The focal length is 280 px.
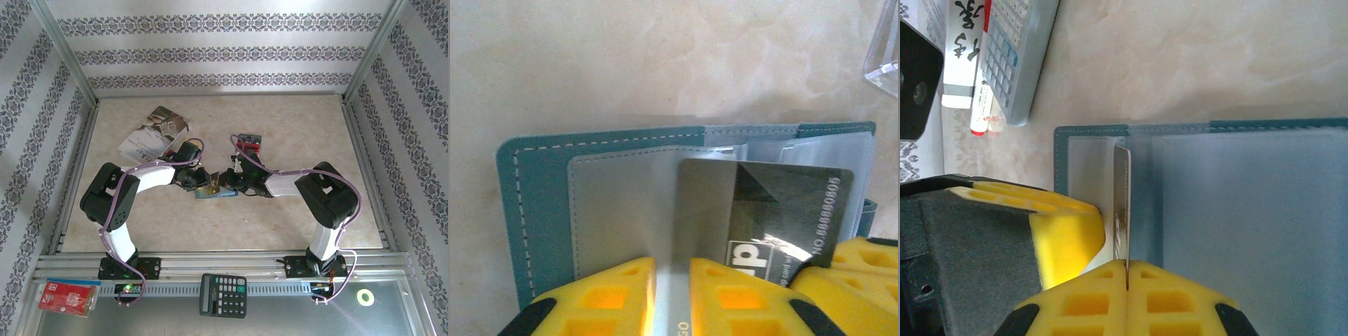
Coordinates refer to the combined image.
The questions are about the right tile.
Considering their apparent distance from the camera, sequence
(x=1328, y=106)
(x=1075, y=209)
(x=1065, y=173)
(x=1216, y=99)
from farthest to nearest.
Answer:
(x=1065, y=173) → (x=1075, y=209) → (x=1216, y=99) → (x=1328, y=106)

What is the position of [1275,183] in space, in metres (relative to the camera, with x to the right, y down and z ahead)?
(0.045, 0.004, 0.081)

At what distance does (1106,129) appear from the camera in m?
0.138

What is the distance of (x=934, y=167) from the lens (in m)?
0.556

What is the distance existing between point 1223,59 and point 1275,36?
1.6 cm

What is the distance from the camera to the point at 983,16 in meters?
0.231

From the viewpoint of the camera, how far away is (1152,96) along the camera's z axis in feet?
0.376

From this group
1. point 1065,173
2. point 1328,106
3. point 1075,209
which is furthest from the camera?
point 1065,173

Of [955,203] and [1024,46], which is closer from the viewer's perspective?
[955,203]

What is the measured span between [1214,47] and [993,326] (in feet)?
0.400

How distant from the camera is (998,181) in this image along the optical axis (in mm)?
148

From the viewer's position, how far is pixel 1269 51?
7.9 centimetres

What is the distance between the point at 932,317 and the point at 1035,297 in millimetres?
63

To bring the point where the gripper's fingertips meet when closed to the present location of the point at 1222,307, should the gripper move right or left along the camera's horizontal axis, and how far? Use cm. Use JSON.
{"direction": "right", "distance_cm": 2.2}

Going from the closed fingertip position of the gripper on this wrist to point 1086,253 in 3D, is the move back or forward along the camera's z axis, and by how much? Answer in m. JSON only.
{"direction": "forward", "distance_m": 0.022}

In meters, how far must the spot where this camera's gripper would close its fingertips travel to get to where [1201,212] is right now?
0.035

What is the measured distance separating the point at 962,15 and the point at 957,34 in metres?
0.017

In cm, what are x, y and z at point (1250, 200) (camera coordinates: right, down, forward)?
(4.0, 0.9, 8.7)

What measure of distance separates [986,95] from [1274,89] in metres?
0.257

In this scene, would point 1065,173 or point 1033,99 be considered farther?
point 1033,99

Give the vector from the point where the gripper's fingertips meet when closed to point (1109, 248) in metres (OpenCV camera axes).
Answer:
(-0.008, 0.004, 0.046)

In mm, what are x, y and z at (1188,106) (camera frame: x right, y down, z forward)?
(24, -24, 102)

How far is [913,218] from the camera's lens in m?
0.089

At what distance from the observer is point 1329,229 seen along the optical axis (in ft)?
0.235

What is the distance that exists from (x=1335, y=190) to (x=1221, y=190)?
3.2 centimetres

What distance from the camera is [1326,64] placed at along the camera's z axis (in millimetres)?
69

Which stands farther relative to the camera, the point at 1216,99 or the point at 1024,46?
the point at 1024,46
